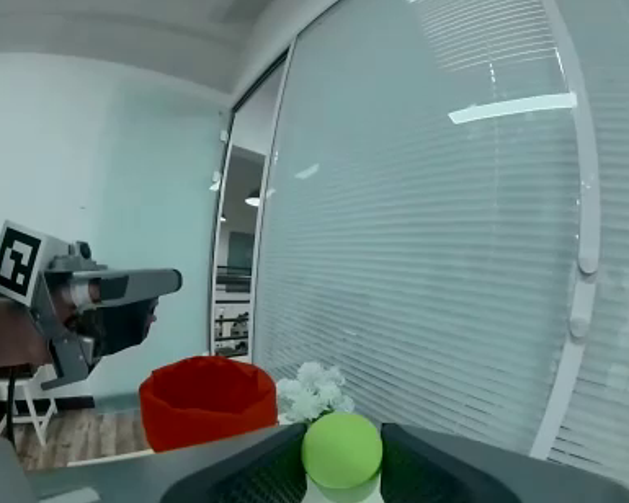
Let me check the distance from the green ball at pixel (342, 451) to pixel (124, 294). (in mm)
234
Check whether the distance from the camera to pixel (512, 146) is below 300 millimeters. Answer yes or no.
No
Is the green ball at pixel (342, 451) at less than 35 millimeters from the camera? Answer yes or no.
No
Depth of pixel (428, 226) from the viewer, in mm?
491
